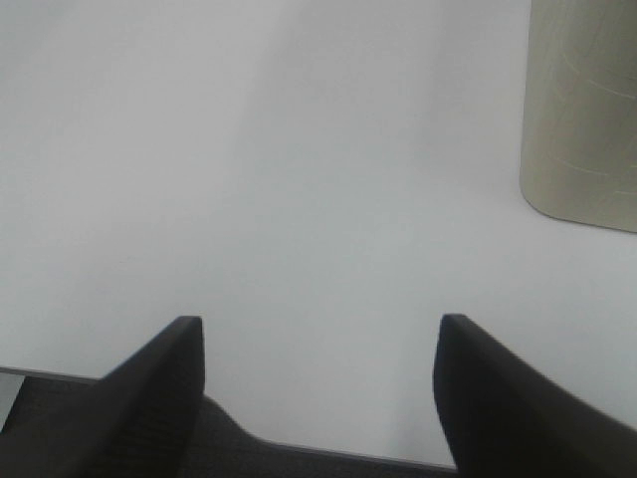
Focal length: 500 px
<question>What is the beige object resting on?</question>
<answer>The beige object is resting on a plain white surface.</answer>
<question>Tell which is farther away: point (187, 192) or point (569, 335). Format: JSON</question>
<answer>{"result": "point (187, 192)"}</answer>
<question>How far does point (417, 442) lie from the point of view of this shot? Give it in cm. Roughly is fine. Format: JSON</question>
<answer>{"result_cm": 31}</answer>
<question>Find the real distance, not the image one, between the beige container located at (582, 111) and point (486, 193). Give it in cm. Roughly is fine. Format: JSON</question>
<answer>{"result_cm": 12}</answer>
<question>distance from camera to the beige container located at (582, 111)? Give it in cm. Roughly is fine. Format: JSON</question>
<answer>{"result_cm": 29}</answer>
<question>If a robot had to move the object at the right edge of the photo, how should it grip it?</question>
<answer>Gently, by its sides</answer>
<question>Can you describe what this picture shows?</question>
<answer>A close view of a plain white tabletop with part of a smooth beige object at the upper right and two blurry dark gripper tips at the bottom.</answer>
